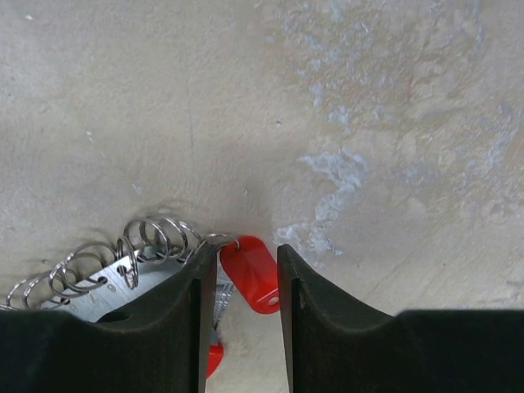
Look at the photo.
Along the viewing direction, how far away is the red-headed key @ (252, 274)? Roughly 15.0 cm.
